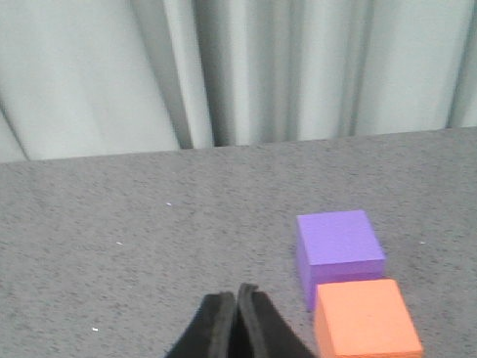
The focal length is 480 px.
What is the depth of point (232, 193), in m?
0.555
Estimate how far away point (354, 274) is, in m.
0.398
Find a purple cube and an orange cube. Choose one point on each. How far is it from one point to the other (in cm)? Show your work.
Purple cube: pixel (338, 249), depth ≈ 39.8 cm
Orange cube: pixel (367, 336), depth ≈ 33.3 cm
Offset in the image plane ≈ 5.5 cm
Depth offset = 39.8 − 33.3 = 6.5 cm
Total distance = √(offset in the image plane² + depth offset²) = √(5.5² + 6.5²) = 8.5 cm
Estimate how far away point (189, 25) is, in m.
0.535
